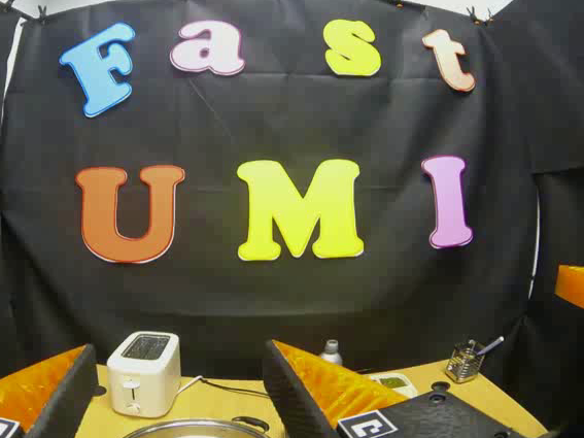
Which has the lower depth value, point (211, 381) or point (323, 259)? point (211, 381)
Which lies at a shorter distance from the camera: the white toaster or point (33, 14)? white toaster
